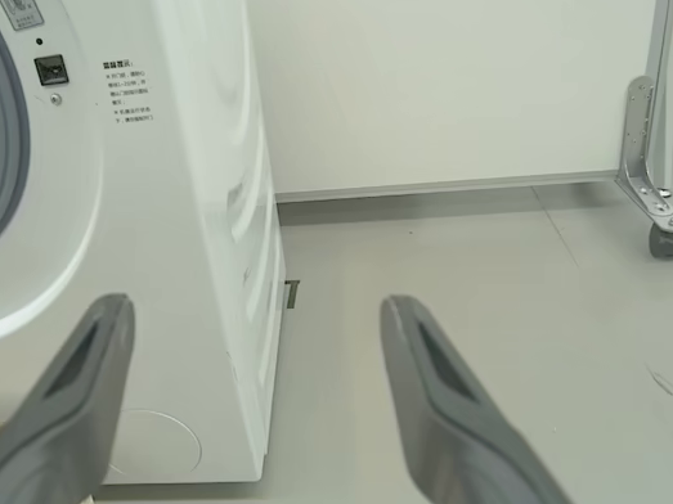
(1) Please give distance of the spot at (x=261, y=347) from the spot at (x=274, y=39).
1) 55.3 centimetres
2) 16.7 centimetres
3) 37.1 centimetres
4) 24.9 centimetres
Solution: 1
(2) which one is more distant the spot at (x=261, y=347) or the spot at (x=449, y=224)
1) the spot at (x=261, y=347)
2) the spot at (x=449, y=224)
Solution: 2
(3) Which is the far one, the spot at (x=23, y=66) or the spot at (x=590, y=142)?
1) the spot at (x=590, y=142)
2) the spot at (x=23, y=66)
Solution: 1
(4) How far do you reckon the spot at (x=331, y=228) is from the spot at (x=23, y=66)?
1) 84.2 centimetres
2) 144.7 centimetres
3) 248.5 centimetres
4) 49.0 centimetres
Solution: 1
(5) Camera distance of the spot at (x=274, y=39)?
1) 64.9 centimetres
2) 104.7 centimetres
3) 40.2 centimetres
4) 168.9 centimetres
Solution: 2
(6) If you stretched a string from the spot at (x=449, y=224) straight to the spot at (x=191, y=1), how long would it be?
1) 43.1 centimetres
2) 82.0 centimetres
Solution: 2
